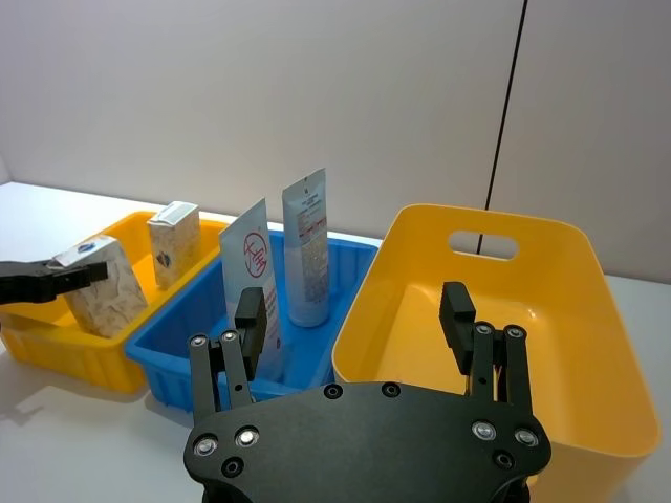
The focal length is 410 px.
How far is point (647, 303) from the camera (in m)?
0.494
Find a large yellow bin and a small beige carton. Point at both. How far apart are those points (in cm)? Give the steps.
Large yellow bin: pixel (592, 406), depth ≈ 27.9 cm
Small beige carton: pixel (175, 224), depth ≈ 47.0 cm
Difference in the image plane ≈ 38.5 cm
Depth difference = 47.0 - 27.9 = 19.1 cm
Total distance = sqrt(difference in the image plane^2 + depth difference^2) = sqrt(38.5^2 + 19.1^2) = 43.0 cm
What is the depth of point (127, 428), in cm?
35.9
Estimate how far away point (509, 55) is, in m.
0.442
